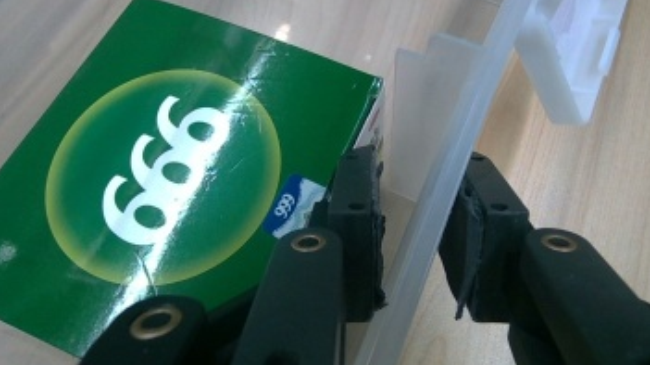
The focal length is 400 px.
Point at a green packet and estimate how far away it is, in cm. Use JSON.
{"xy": [167, 169], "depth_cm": 9.4}
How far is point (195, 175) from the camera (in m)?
0.094
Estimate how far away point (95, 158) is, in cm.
9.5
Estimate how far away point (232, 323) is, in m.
0.066
